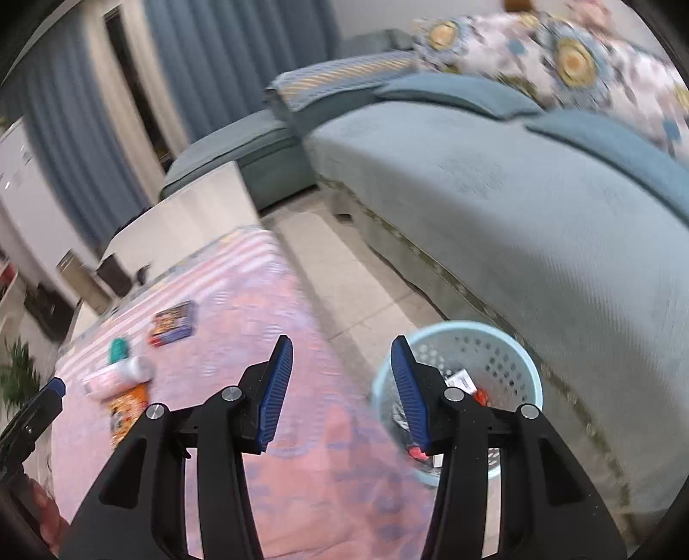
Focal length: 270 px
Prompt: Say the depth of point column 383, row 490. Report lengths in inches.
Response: 6.7 inches

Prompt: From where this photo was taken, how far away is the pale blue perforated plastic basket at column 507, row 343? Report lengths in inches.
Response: 14.5 inches

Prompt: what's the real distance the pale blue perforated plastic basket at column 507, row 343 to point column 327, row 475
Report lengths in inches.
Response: 13.5 inches

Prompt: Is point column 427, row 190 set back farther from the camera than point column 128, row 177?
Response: no

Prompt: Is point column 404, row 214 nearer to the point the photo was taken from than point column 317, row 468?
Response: no

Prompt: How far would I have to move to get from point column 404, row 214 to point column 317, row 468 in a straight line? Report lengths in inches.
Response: 21.4 inches

